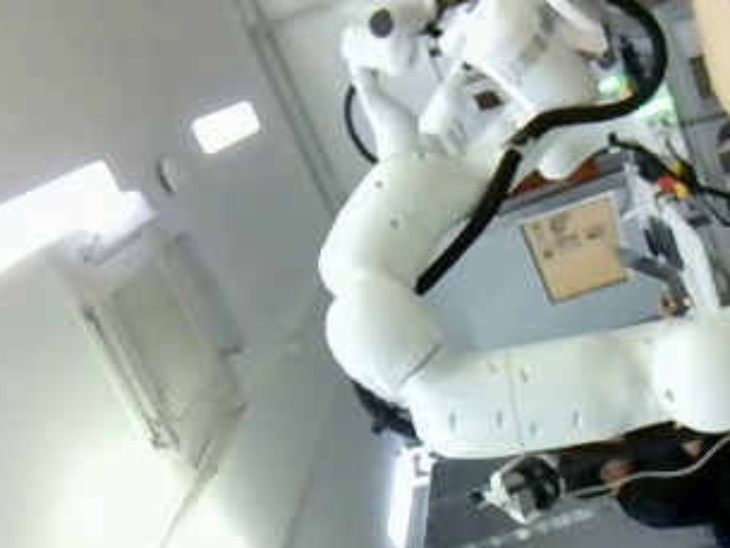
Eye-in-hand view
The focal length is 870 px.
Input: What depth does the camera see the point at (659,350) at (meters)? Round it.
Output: 0.79 meters
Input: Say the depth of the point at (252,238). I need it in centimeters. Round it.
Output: 461 centimeters
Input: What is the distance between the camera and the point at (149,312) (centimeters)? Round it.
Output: 312 centimeters
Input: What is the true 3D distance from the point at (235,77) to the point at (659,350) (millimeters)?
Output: 4653 millimeters
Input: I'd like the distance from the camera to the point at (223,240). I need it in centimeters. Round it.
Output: 426 centimeters
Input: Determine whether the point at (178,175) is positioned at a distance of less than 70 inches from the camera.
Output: no
